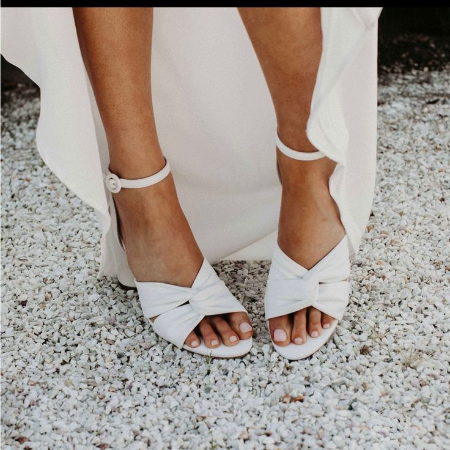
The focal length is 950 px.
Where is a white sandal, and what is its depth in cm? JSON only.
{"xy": [308, 282], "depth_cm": 102.6}
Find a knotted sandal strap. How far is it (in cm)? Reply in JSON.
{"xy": [194, 307], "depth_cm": 104.7}
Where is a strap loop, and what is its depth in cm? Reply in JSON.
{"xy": [136, 183], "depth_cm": 102.3}
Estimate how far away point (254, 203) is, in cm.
117.6
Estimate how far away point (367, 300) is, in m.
1.106
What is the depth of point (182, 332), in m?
1.039
